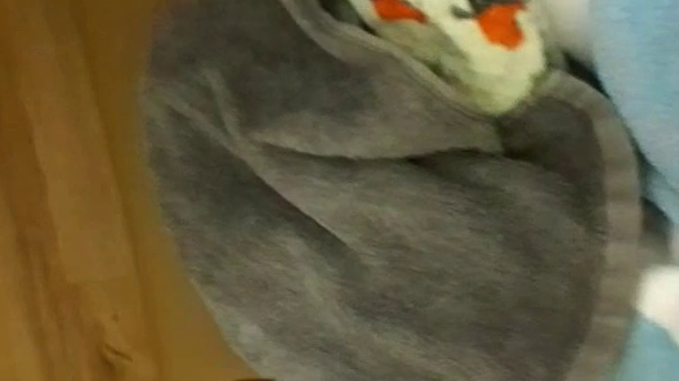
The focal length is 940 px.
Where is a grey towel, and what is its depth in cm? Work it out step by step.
Position in the image: (406, 228)
Edge pixels: (149, 59), (614, 365)
Span in pixels = sqrt((614 - 149)^2 + (365 - 59)^2) = 557 px
Physical span: about 31.7 cm
Distance from the camera = focal length * physical span / span in pixels = 940 * 31.7 / 557 = 53.5 cm
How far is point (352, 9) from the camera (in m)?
0.50
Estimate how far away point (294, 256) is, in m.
0.53
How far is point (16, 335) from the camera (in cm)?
119.0
